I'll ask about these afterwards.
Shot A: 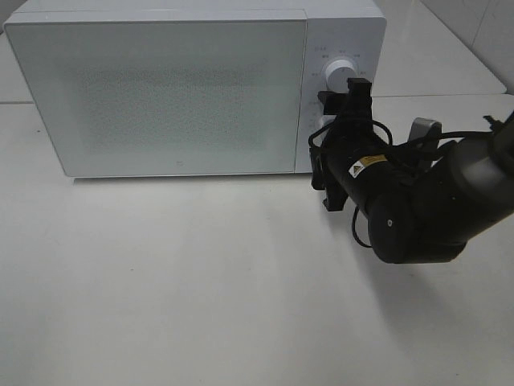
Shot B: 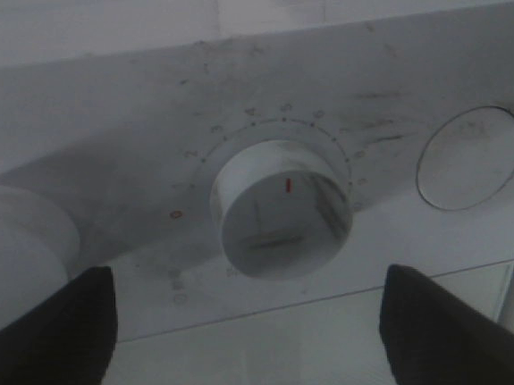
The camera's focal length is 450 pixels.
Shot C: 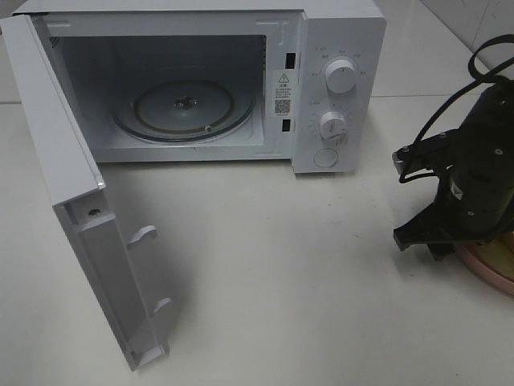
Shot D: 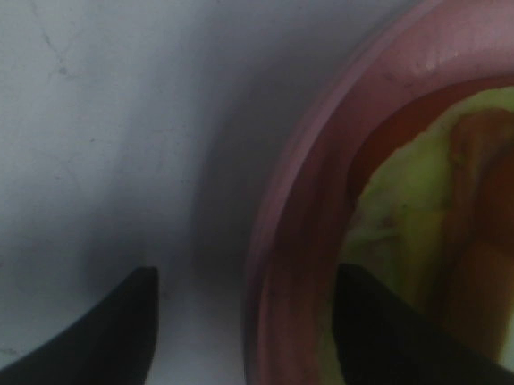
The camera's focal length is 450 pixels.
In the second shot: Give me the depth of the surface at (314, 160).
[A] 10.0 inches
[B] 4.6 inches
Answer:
B
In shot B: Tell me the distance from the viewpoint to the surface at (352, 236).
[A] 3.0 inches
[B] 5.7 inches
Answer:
B
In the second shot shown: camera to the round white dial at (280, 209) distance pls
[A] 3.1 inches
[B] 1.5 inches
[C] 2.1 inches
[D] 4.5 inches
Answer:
D
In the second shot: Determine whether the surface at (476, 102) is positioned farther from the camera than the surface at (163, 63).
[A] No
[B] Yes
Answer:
B
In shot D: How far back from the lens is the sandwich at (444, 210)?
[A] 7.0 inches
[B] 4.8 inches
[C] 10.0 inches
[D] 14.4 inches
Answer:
B
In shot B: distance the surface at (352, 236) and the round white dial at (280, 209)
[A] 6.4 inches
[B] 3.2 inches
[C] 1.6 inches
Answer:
C
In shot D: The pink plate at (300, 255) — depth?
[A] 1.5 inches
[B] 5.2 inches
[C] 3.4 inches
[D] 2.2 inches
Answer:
B
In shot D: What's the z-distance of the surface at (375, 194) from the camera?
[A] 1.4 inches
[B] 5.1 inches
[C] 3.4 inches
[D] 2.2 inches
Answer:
B
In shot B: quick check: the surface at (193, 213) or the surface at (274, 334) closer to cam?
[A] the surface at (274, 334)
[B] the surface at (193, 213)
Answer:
B
